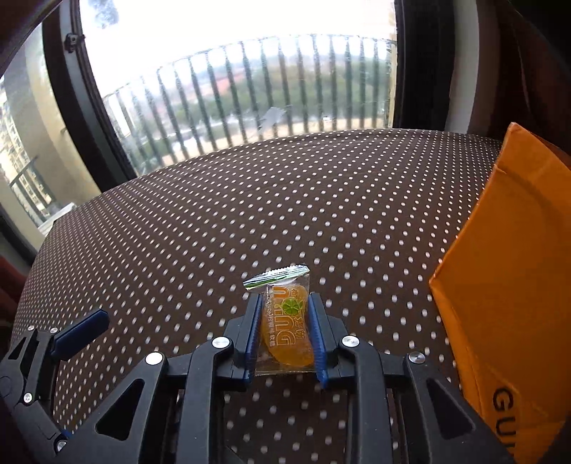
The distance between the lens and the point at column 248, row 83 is 38.1 centimeters.
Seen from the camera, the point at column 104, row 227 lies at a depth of 23.4 centimeters.
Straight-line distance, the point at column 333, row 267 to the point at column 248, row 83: 45.3 centimeters.
